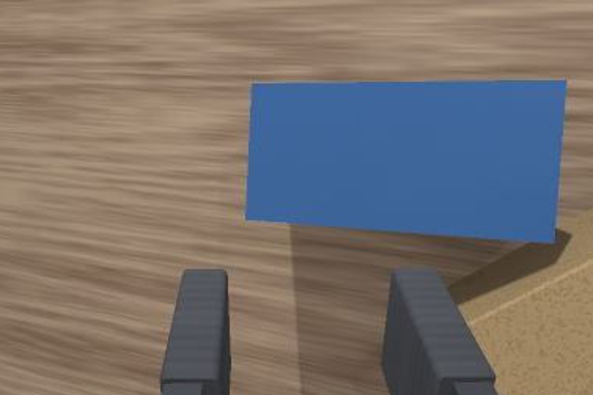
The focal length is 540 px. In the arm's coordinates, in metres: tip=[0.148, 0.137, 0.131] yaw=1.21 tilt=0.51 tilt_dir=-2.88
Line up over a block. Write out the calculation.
Block: pixel (409, 156)
Spot straight below the gripper: (364, 257)
Gap right in the image ≈ 0.018 m
Gap up in the image ≈ 0.035 m
Image right, in the arm's axes = (cos(yaw), sin(yaw)) = (cos(1.21), sin(1.21)) = (0.353, 0.936)
Image up, in the arm's axes = (-sin(yaw), cos(yaw)) = (-0.936, 0.353)
Move = gap right * image right + gap up * image up = 0.018 * (0.353, 0.936) + 0.035 * (-0.936, 0.353) = (-0.026, 0.029) m
New position = tip + move = (0.148, 0.137) + (-0.026, 0.029) = (0.122, 0.166) m
Length of the move = sqrt((-0.026)^2 + 0.029^2) = 0.039 m
Lined up before moving (within 0.02 m)? 0.039 >= 0.02, so no
